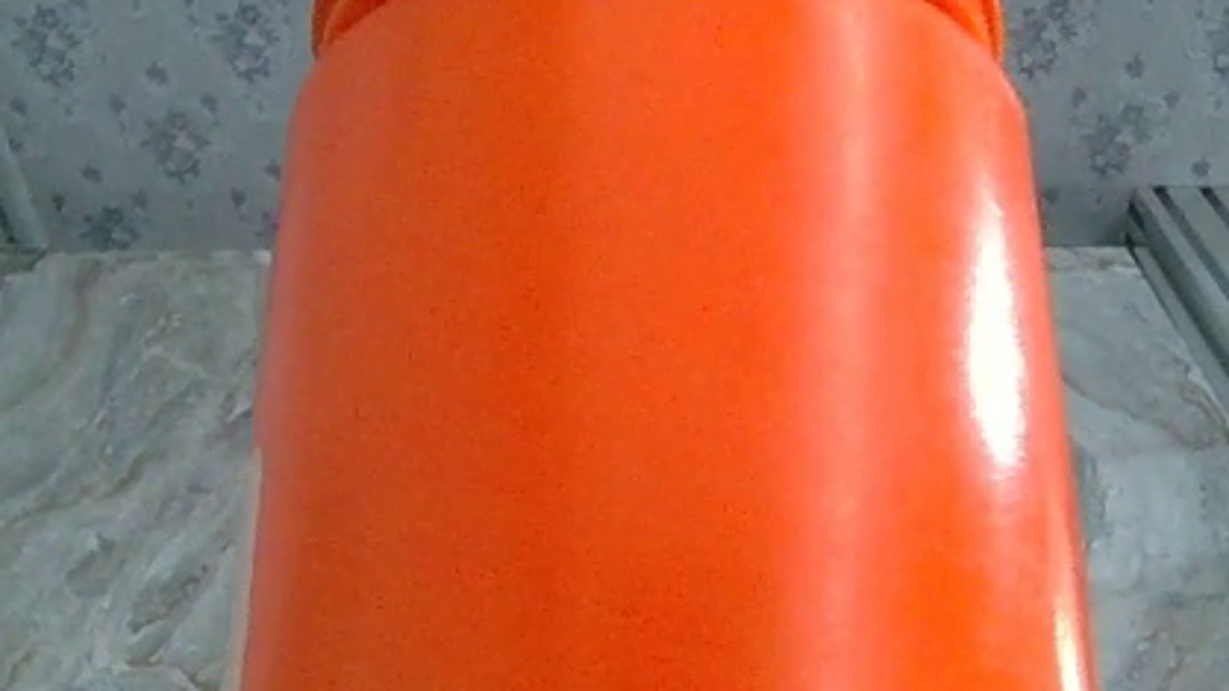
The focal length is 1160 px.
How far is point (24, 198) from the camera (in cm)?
72.5
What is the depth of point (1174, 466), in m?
0.529
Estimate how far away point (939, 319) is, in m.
0.061
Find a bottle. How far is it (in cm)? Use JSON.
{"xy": [660, 516], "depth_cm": 5.2}
